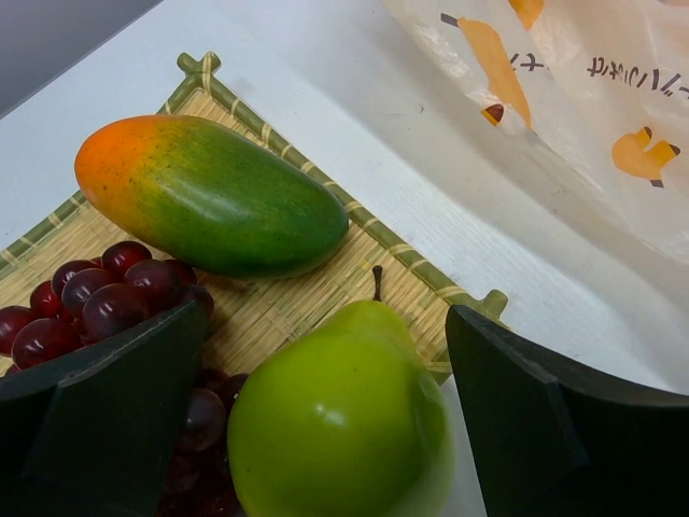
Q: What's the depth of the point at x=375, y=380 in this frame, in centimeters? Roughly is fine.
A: It's roughly 10 cm from the lens.
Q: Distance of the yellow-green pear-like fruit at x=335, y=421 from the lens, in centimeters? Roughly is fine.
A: Looks like 9 cm.
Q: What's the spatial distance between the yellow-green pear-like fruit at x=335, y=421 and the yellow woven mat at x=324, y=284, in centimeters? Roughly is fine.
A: Roughly 11 cm.
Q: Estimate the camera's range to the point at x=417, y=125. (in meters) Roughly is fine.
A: That's 0.23 m.
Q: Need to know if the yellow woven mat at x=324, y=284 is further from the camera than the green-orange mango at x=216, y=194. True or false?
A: True.
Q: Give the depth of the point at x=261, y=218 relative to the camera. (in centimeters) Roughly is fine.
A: The point at x=261, y=218 sits about 16 cm away.
